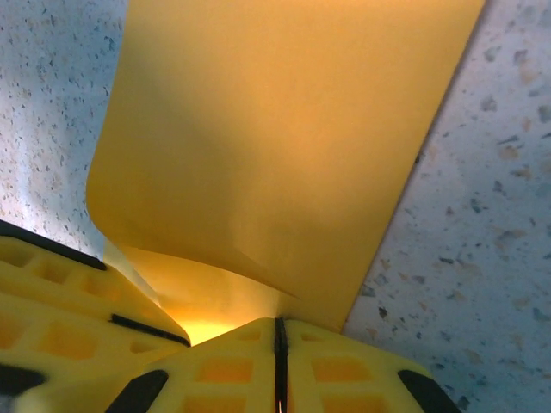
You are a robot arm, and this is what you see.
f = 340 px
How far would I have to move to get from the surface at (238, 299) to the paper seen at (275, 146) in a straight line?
4.6cm
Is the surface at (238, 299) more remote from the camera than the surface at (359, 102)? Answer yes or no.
Yes
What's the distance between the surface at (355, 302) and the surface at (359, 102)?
4.6cm
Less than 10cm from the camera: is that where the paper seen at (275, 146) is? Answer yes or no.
Yes
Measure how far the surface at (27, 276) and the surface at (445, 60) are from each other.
10.1cm
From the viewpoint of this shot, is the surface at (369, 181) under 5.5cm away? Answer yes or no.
No
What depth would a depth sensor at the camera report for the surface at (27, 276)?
7.9cm
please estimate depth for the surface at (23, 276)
7.8cm
